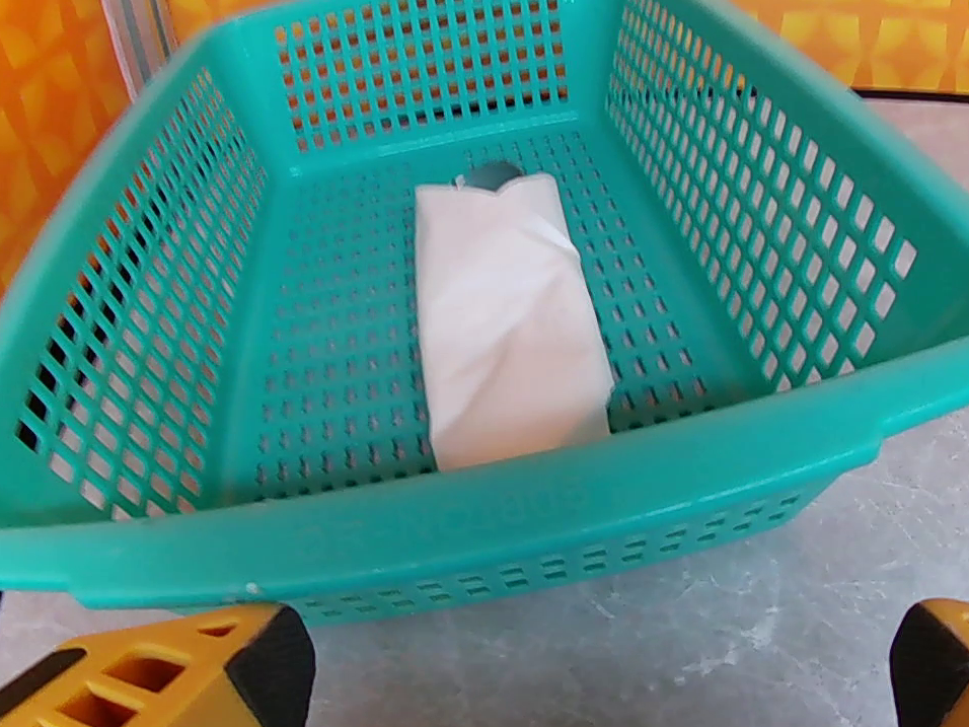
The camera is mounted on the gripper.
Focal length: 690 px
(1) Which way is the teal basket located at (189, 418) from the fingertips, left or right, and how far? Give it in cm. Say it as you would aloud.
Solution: thirteen centimetres left
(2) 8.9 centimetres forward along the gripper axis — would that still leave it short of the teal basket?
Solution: yes
